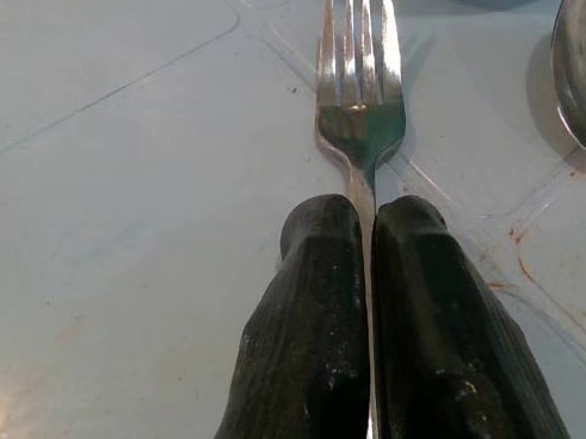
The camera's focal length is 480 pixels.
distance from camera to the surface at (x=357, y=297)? 6.9 centimeters
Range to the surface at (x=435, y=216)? 8.9 centimeters
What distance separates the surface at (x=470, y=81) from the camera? 13.1 centimeters
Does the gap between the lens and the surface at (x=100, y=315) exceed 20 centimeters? no
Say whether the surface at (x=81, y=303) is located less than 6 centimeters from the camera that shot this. no
